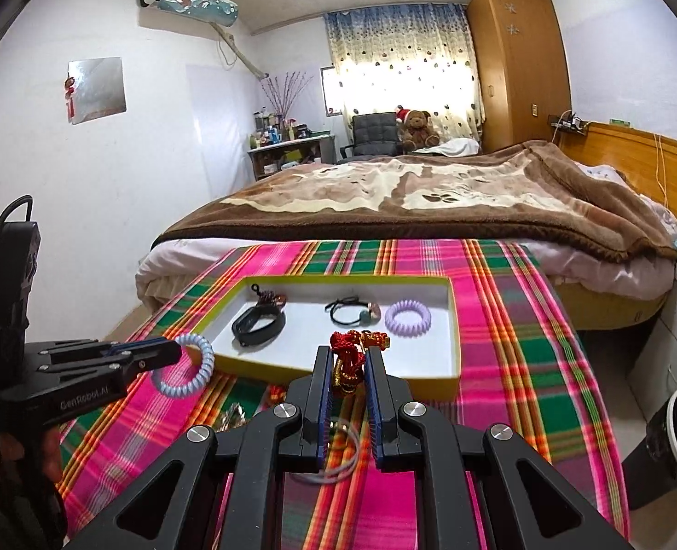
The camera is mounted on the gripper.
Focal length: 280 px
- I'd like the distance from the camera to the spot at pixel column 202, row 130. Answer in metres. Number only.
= 1.778
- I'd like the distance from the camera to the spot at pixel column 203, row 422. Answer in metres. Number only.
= 0.215
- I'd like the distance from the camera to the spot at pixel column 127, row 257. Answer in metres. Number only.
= 1.256
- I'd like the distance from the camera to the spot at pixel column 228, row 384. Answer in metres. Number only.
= 0.257
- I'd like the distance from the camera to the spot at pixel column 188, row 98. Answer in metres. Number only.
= 1.558
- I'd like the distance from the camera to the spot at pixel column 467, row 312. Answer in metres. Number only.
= 0.299
